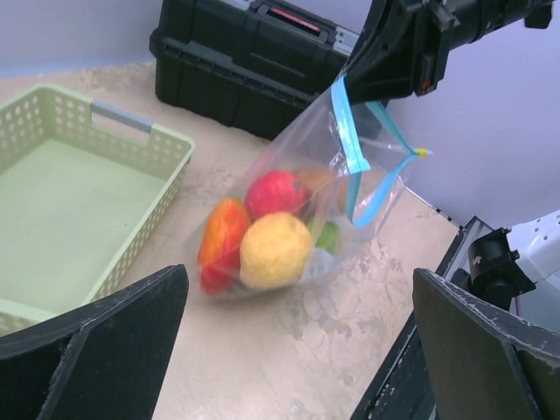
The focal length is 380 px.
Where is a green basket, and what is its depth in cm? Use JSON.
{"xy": [60, 187], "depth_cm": 47.7}
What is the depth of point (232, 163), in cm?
64.5
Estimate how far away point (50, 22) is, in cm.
60.3
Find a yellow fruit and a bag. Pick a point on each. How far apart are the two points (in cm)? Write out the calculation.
Yellow fruit: pixel (277, 244), depth ≈ 37.0 cm
Bag: pixel (303, 210), depth ≈ 36.9 cm
Offset across the image ≈ 4.2 cm
Depth offset = 37.0 - 36.9 = 0.1 cm
Total distance = sqrt(offset across the image^2 + depth offset^2) = sqrt(4.2^2 + 0.1^2) = 4.2 cm
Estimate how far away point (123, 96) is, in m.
0.661
